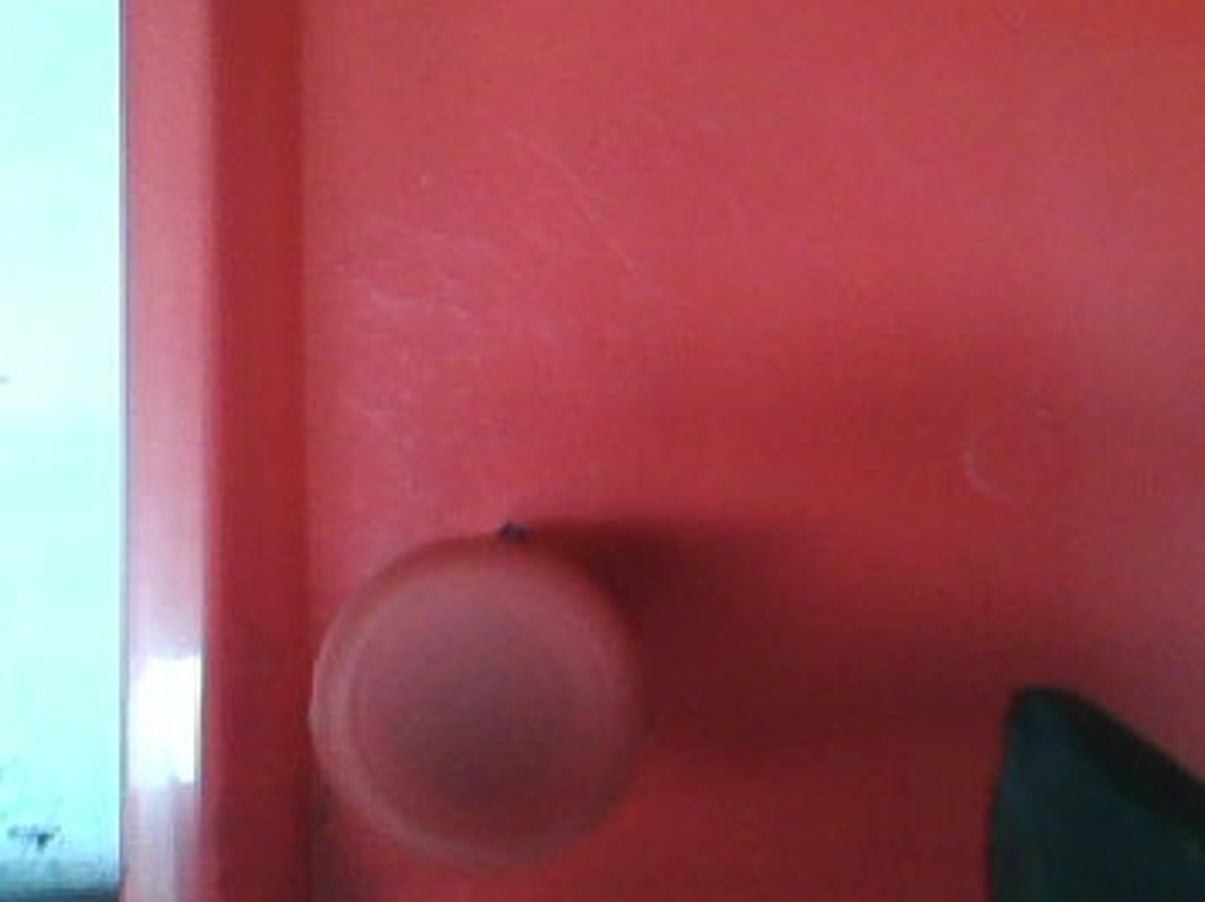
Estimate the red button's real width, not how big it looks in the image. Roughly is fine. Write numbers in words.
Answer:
four centimetres
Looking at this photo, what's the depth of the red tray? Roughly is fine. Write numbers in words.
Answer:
twenty-seven centimetres
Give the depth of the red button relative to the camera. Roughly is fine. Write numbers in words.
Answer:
nineteen centimetres
